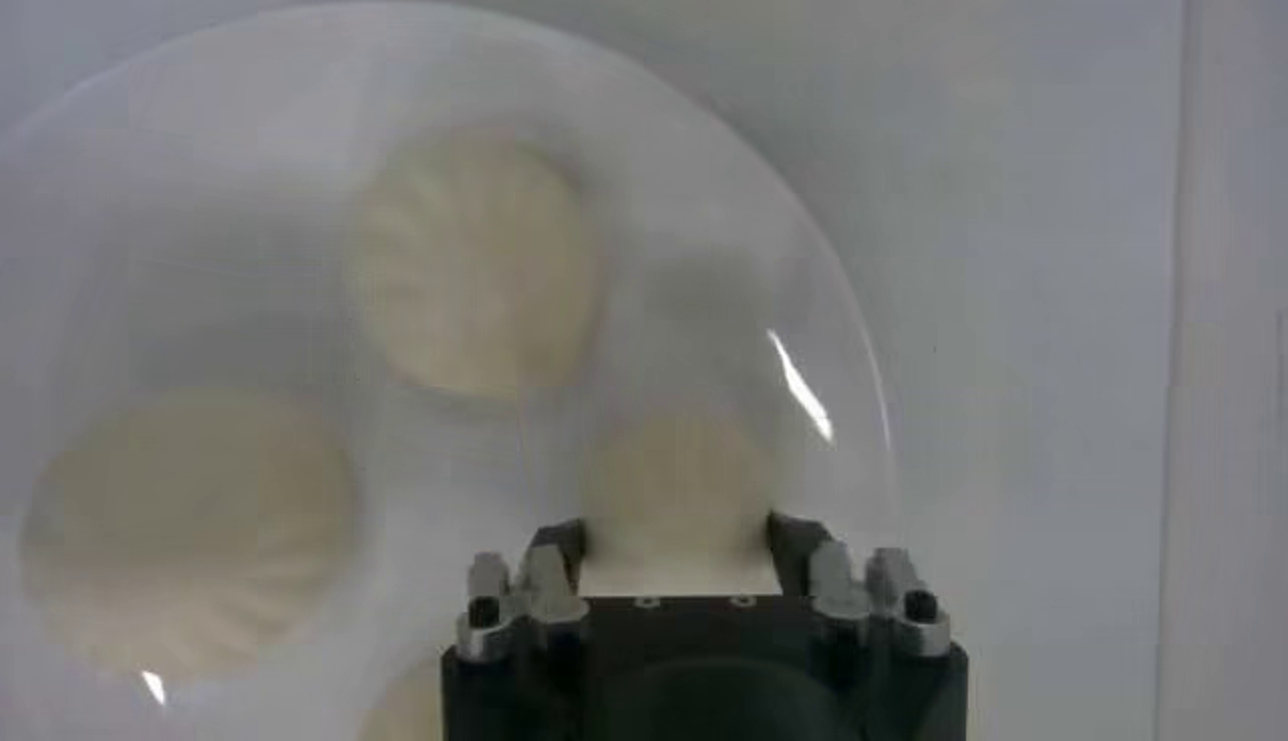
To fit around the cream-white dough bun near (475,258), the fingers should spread 8.3cm.
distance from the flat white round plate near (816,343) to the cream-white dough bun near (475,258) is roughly 12.8cm
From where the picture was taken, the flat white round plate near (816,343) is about 25.2cm away.
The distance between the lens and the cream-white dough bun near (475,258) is 22.4cm.
